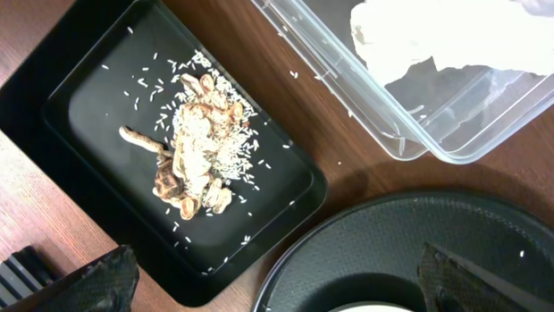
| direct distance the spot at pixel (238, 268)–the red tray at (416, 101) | Can't see any red tray. |
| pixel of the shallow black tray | (92, 94) |
